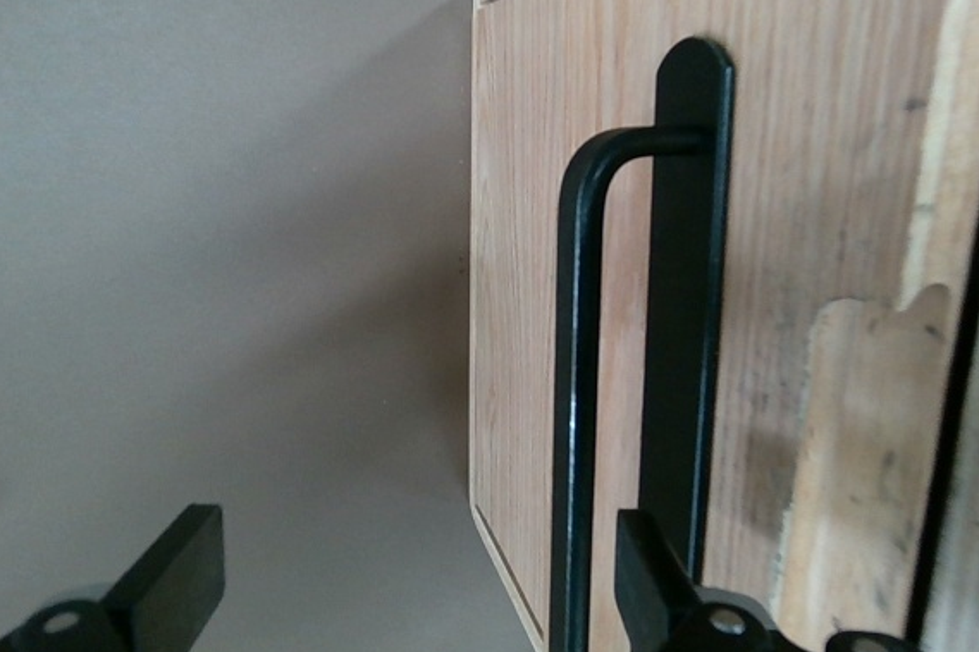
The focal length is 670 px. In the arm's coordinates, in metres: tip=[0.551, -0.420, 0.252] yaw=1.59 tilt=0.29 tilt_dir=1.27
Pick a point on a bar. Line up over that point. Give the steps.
Bar: pixel (572, 398)
Going straight down, the gripper lands at: (328, 260)
Gap right in the image ≈ 0.037 m
Gap up in the image ≈ 0.021 m (as if seen from straight overhead; perspective puts the point's pixel below the landing spot)
Image right, in the arm's axes = (cos(yaw), sin(yaw)) = (cos(1.59), sin(1.59)) = (-0.019, 1.000)
Image up, in the arm's axes = (-sin(yaw), cos(yaw)) = (-1.000, -0.019)
Move = gap right * image right + gap up * image up = 0.037 * (-0.019, 1.000) + 0.021 * (-1.000, -0.019) = (-0.022, 0.037) m
New position = tip + move = (0.551, -0.420) + (-0.022, 0.037) = (0.529, -0.383) m
Length of the move = sqrt((-0.022)^2 + 0.037^2) = 0.043 m
Lined up before the move (within 0.02 m)? 0.043 >= 0.02, so no
